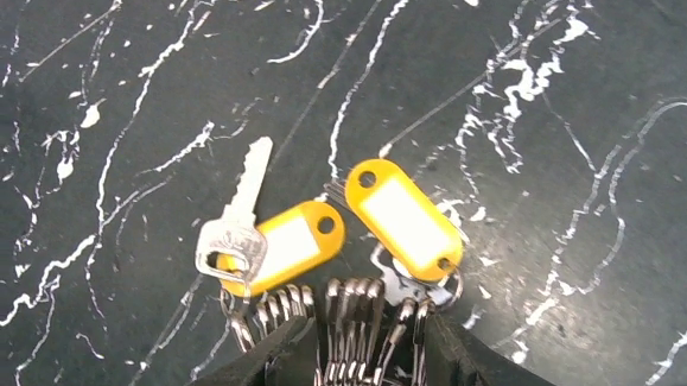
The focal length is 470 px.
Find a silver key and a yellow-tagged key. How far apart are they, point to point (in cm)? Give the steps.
Silver key: at (230, 235), depth: about 16.6 cm
Yellow-tagged key: at (383, 196), depth: about 16.0 cm
Gap across the image: about 5.6 cm
Depth gap = 16.6 - 16.0 = 0.6 cm
Straight-line distance = sqrt(gap across the image^2 + depth gap^2) = sqrt(5.6^2 + 0.6^2) = 5.6 cm
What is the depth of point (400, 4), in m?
0.16
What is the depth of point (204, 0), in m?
0.17
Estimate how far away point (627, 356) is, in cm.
15.4
